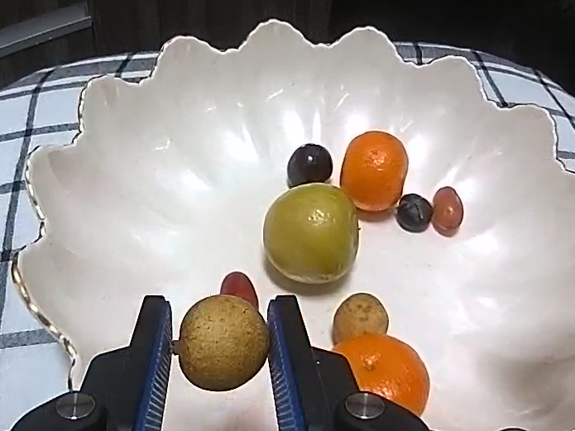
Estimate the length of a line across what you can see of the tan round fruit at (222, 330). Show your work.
Physical size ≈ 2.2 cm
Edges: (222, 294), (222, 390)
Size in pixels = 390 − 294 = 96 px
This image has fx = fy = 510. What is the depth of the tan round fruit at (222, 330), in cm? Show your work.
Depth = focal length × physical size / size in pixels = 510 × 2.2 / 96 = 11.7 cm
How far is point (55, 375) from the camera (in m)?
0.215
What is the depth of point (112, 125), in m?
0.268
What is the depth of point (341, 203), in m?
0.230
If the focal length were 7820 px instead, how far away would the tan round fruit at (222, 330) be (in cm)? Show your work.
Depth = focal length × physical size / size in pixels = 7820 × 2.2 / 96 = 179.2 cm
